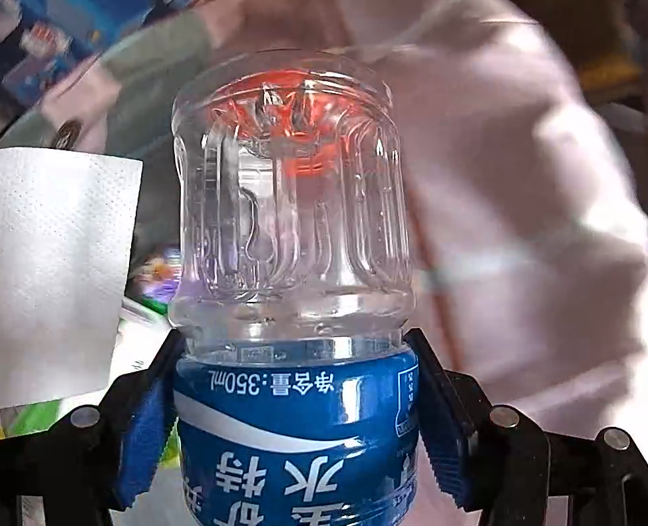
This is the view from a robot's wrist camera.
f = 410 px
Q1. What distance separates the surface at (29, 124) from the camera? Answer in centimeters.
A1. 47.0 cm

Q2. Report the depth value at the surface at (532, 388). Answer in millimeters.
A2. 183 mm

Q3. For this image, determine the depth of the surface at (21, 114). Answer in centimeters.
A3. 47.7 cm

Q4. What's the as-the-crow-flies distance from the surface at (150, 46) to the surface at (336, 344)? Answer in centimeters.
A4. 47.9 cm

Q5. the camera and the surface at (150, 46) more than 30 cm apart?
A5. yep

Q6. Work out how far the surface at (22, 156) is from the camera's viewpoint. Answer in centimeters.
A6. 13.6 cm

